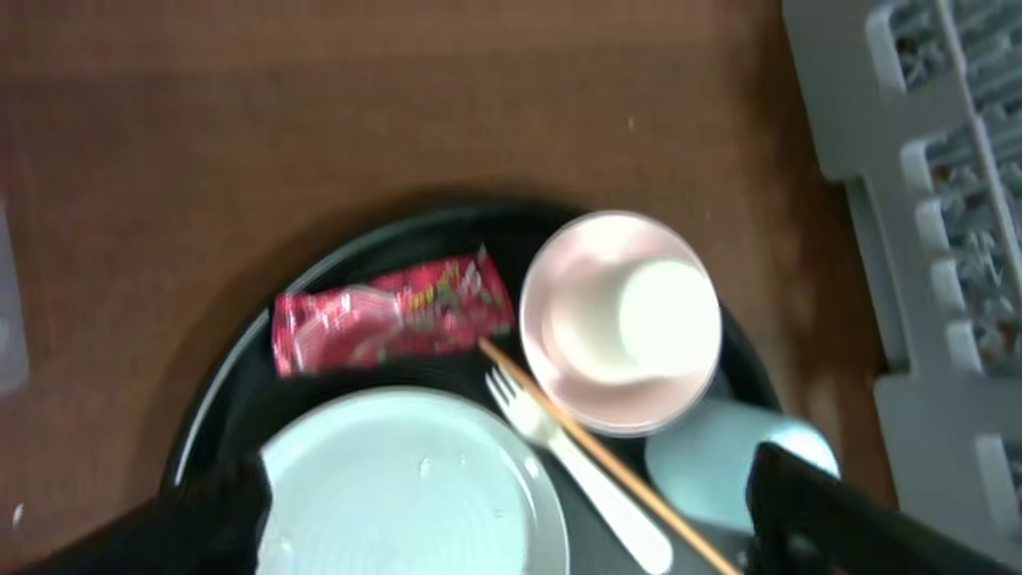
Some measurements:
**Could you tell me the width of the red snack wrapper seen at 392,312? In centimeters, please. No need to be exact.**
5cm

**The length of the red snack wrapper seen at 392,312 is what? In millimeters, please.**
130mm

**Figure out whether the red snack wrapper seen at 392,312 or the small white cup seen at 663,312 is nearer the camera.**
The small white cup

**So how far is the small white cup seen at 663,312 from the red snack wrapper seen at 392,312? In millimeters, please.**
146mm

